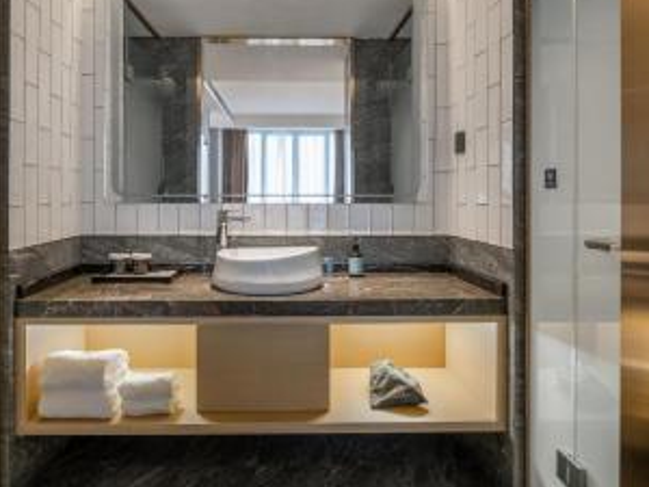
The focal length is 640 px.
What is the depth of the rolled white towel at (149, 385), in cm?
218.2
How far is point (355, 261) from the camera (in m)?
2.67
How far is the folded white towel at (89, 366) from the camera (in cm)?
215.2
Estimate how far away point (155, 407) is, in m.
2.17
